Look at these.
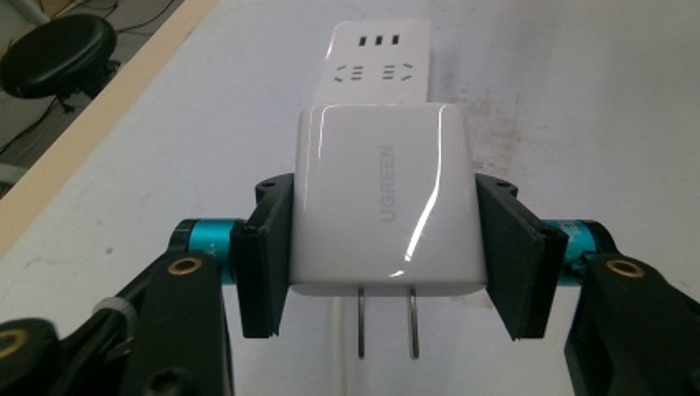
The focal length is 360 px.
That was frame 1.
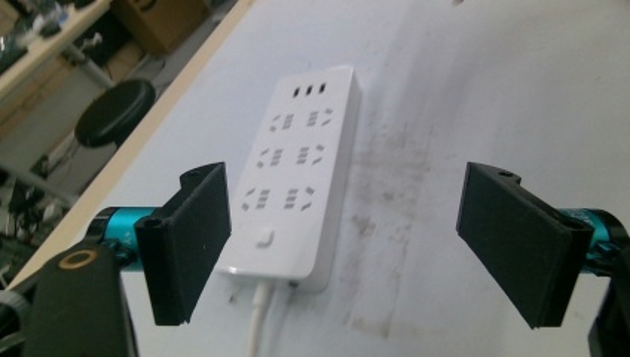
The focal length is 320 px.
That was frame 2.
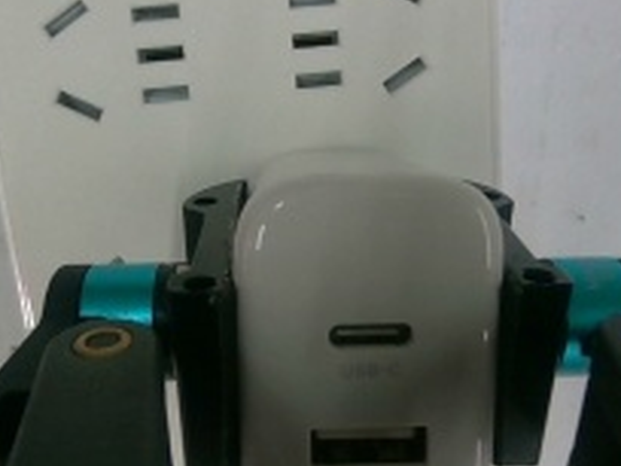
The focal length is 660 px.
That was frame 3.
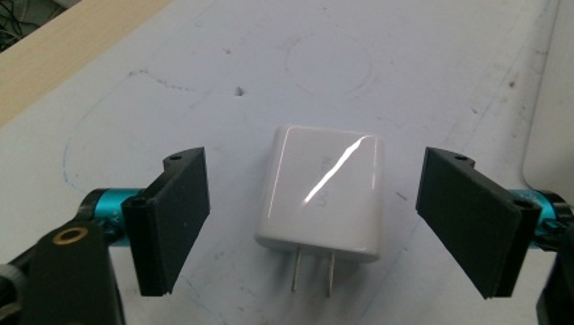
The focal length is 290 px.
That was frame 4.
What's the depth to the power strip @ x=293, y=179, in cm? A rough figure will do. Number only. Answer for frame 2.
26
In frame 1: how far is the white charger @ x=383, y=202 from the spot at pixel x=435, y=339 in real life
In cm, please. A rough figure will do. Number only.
14
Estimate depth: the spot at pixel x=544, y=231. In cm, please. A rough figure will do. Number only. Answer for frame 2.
7
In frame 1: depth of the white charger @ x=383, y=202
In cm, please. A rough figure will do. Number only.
8
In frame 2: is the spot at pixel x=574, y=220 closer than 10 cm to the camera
Yes.
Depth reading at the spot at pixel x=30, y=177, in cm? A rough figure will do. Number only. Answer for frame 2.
148
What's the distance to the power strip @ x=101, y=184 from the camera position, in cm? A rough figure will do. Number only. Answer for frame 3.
11
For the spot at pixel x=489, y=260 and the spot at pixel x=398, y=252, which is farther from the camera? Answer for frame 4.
spot at pixel x=398, y=252
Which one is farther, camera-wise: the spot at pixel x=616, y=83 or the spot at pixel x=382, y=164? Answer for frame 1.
spot at pixel x=616, y=83
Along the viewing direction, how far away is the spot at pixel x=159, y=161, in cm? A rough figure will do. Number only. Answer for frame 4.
15
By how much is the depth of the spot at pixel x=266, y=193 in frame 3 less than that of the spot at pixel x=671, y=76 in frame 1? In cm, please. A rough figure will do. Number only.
18
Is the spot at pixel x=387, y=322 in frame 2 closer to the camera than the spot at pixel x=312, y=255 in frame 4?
No.
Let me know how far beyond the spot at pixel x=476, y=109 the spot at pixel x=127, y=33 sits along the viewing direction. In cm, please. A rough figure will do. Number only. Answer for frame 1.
159
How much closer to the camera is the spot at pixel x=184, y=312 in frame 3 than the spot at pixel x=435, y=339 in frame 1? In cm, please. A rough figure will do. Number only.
12
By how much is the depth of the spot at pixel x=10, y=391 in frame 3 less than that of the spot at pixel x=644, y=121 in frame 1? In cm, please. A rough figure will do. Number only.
17
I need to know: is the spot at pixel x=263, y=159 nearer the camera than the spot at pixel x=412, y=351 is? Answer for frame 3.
No.
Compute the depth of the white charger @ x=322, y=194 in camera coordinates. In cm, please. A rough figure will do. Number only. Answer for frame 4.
11
